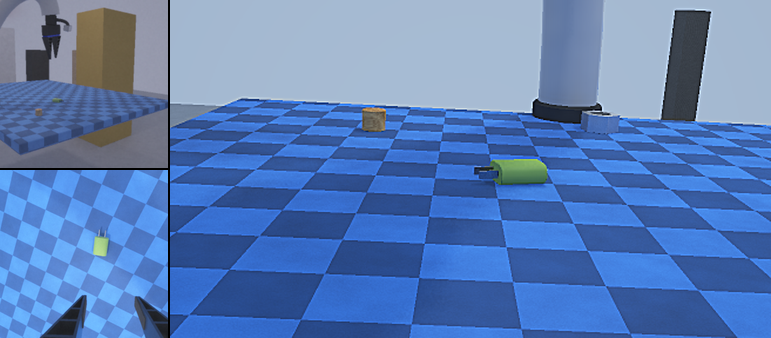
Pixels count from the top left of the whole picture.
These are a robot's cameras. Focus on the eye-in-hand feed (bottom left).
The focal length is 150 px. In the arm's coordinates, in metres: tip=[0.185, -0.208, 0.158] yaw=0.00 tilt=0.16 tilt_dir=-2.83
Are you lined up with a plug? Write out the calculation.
Plug: at (100, 245)
Spot straight below the gripper: (118, 245)
Error right in the image ~ -0.037 m
Error up in the image ~ 0.001 m
Image right, in the arm's axes = (cos(yaw), sin(yaw)) = (cos(0.00), sin(0.00)) = (1.000, 0.000)
Image up, in the arm's axes = (-sin(yaw), cos(yaw)) = (0.000, 1.000)
Move = error right * image right + error up * image up = -0.037 * (1.000, 0.000) + 0.001 * (0.000, 1.000) = (-0.037, 0.001) m
New position = tip + move = (0.185, -0.208) + (-0.037, 0.001) = (0.148, -0.207) m
Length of the move = sqrt((-0.037)**2 + 0.001**2) = 0.037 m
Lined up (within 0.02 m)? 0.037 >= 0.02, so no
